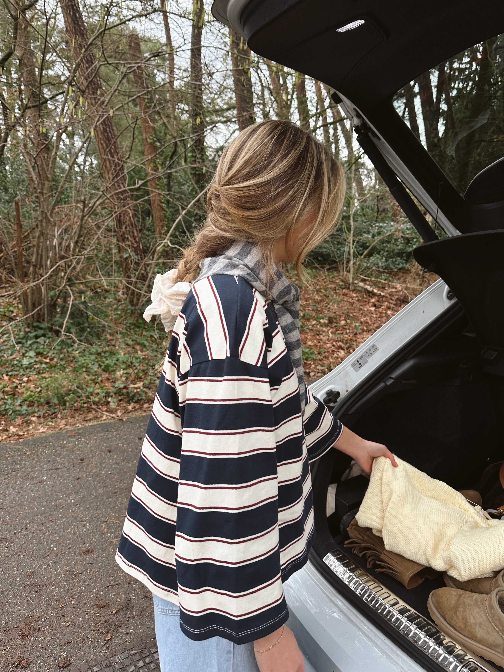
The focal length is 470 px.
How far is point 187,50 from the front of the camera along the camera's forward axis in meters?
5.37

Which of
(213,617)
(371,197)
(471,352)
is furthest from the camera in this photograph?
(371,197)

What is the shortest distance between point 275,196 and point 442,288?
1.21 metres

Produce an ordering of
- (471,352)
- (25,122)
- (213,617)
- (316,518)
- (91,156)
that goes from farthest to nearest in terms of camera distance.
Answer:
1. (91,156)
2. (25,122)
3. (471,352)
4. (316,518)
5. (213,617)

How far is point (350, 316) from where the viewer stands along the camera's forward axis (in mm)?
8220

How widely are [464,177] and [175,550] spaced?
1.63m

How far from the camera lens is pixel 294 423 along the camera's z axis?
102 cm

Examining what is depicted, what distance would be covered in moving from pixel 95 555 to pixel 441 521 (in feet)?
6.43

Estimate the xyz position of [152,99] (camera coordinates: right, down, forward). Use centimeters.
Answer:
(-129, -306, 605)

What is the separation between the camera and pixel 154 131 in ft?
24.2

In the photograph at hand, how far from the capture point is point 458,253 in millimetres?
1686

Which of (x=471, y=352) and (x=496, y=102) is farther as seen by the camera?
(x=471, y=352)

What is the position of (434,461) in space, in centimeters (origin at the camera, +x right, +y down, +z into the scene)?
(79, 54, 205)

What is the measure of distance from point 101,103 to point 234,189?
17.7 ft

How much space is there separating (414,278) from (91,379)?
22.4 feet

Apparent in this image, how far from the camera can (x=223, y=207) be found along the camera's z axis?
40.4 inches

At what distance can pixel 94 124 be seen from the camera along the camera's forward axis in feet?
17.1

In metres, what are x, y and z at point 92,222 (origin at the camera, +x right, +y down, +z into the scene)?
(-2.00, -1.42, 5.88)

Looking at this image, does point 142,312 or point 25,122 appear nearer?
point 25,122

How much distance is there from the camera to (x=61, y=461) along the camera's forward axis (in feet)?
12.0

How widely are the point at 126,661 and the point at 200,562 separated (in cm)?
151

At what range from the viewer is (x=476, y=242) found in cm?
160

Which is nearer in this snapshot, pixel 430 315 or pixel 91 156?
pixel 430 315
